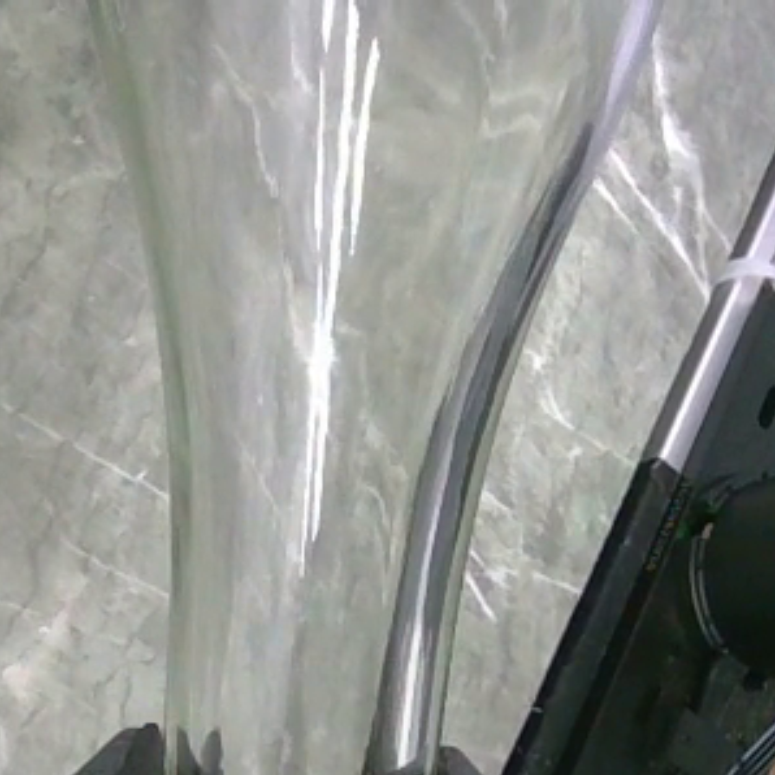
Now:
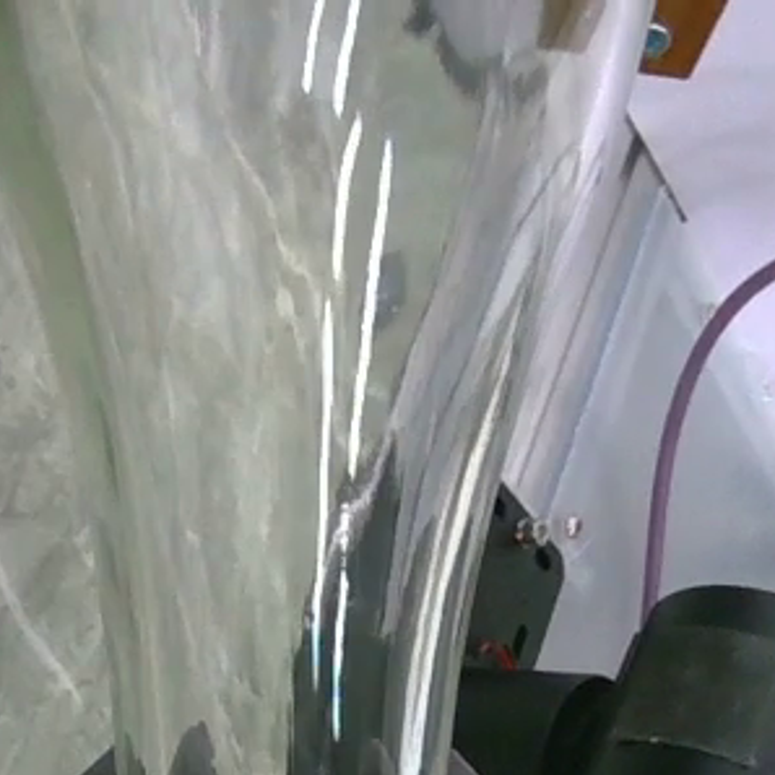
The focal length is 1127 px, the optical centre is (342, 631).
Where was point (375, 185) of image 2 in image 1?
out of view
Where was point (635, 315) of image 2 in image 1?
out of view
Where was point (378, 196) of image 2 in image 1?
out of view
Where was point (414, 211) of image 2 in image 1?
out of view
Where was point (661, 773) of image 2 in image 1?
out of view
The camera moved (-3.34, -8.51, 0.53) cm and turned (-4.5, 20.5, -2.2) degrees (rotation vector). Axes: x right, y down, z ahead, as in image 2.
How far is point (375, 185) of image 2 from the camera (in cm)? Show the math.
In image 1: out of view, so can't triangulate
Depth by eye ≈ 11.8 cm
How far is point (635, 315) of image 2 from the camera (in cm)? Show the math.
In image 1: out of view, so can't triangulate
Depth by eye ≈ 48.3 cm
